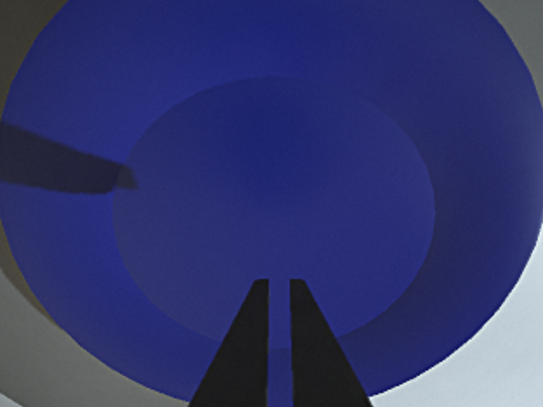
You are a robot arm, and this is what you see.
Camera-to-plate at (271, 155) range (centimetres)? 13.2
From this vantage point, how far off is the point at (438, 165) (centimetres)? 13.3
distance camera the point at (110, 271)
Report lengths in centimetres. 15.6
